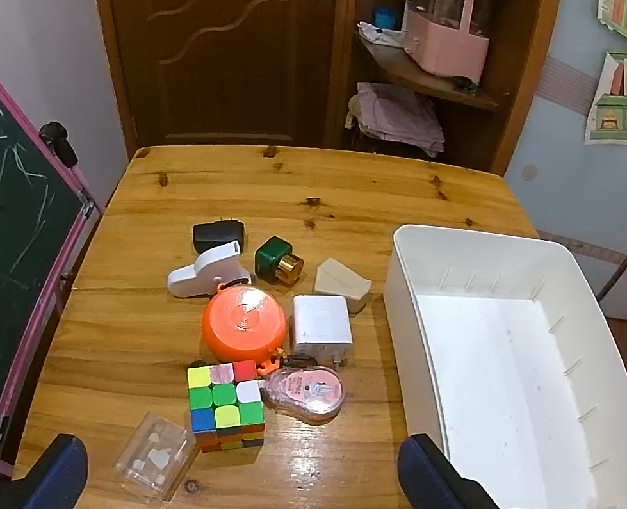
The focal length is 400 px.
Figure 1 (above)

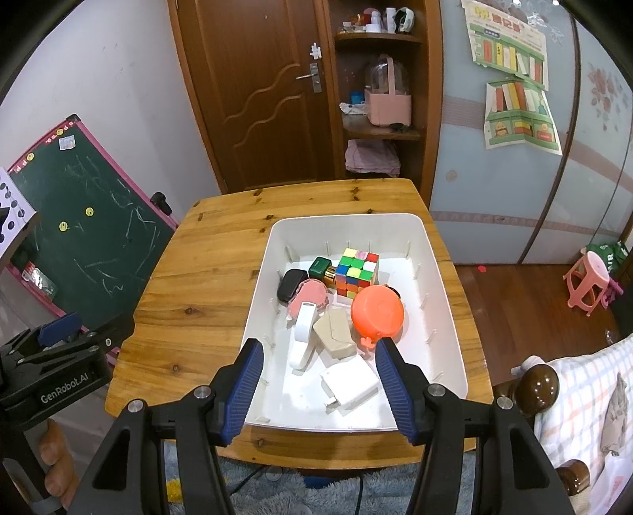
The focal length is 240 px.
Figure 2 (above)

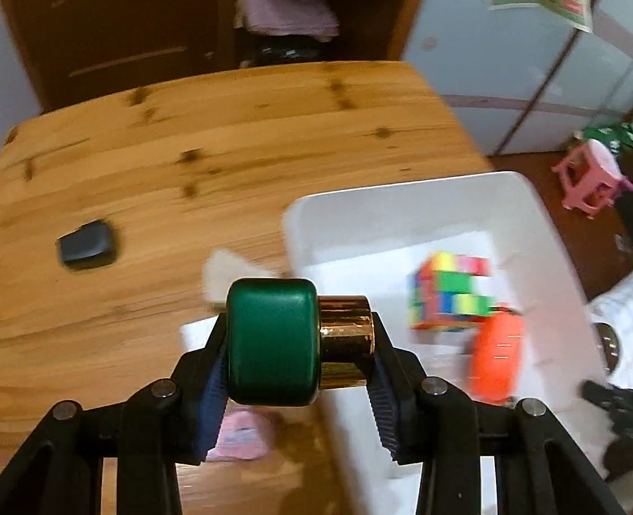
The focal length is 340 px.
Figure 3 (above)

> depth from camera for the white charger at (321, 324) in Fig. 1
~0.360m
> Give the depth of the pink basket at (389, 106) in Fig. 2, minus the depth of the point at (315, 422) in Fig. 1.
0.447m
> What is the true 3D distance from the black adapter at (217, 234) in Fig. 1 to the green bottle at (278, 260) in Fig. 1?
~0.087m
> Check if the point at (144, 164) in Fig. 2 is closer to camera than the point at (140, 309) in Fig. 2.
no
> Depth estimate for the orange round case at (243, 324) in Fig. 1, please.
~0.337m
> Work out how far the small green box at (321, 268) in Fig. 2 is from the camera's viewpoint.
~0.383m
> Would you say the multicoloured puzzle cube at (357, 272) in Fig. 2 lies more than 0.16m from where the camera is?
yes
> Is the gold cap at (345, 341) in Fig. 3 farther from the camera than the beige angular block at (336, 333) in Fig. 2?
no
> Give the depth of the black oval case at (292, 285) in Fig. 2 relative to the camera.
~0.386m
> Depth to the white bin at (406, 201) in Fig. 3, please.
~0.283m
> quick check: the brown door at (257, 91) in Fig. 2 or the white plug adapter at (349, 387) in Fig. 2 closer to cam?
the white plug adapter
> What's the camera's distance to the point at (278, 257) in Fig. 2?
~0.403m
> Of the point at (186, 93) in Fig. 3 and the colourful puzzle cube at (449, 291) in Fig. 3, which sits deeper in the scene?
the point at (186, 93) in Fig. 3
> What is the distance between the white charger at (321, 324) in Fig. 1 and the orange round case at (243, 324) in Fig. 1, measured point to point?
~0.073m
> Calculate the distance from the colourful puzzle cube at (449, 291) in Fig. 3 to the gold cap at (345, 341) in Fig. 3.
~0.191m
